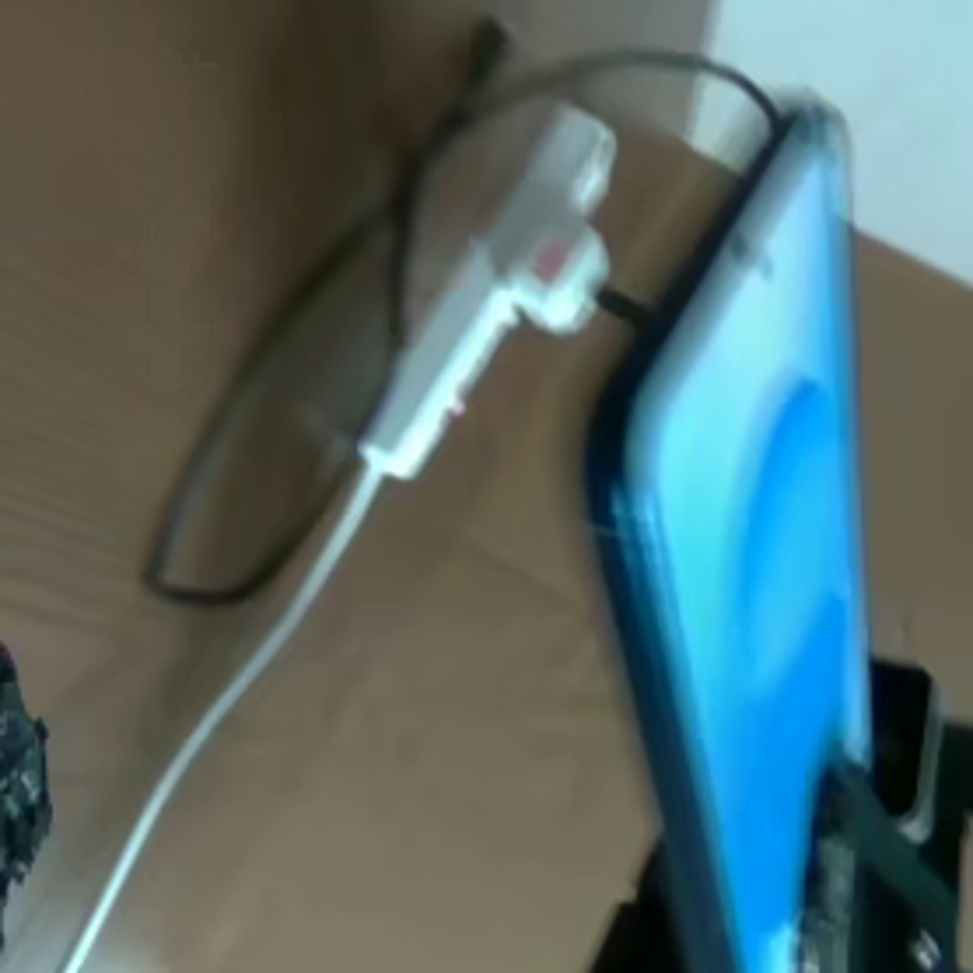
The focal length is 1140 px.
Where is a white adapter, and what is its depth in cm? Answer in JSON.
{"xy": [530, 271], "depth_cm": 55.3}
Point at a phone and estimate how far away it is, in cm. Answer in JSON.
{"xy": [726, 463], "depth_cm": 13.2}
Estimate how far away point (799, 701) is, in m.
0.18
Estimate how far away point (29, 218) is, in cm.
24.0
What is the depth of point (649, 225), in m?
1.01
